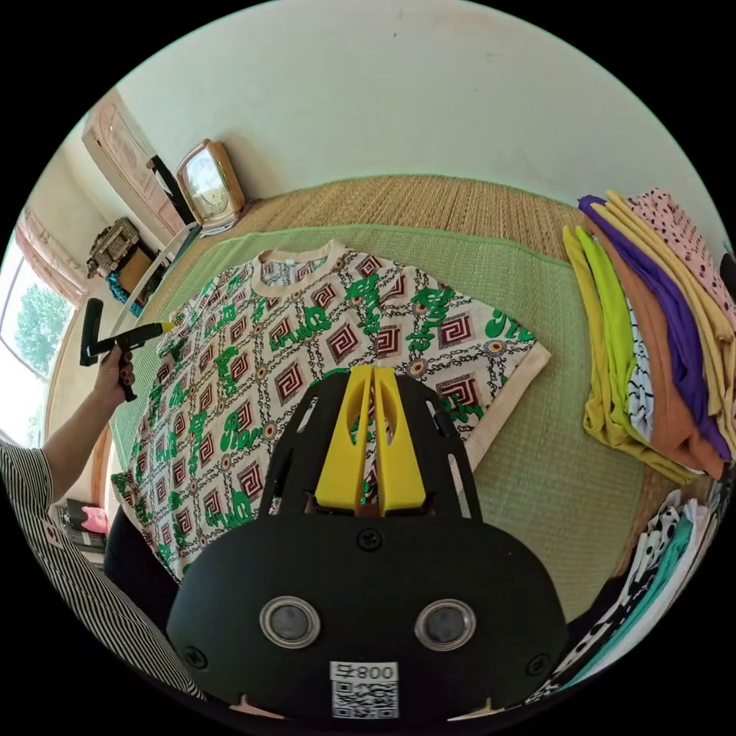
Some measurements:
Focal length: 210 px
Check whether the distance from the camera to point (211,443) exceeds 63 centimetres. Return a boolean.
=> false
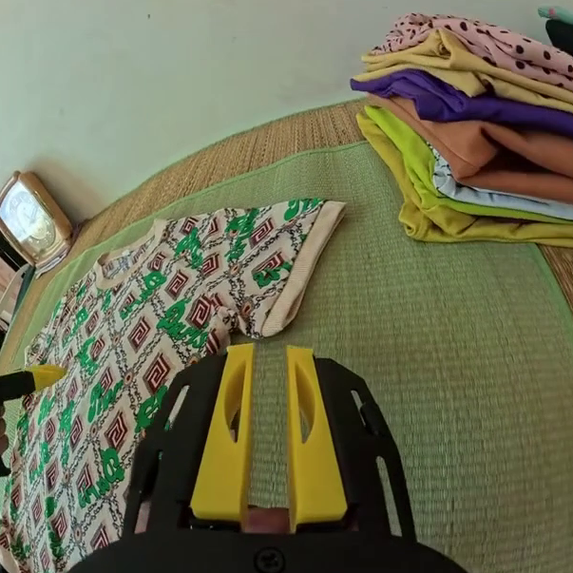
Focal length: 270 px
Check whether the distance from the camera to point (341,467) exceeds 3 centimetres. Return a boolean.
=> true
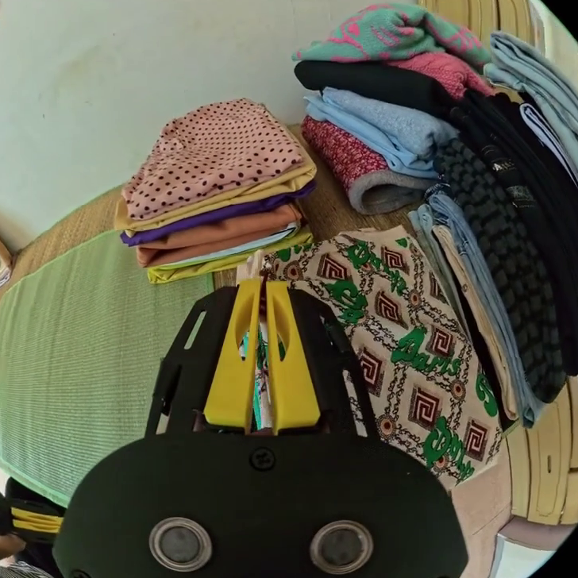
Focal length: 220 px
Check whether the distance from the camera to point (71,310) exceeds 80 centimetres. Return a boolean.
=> false
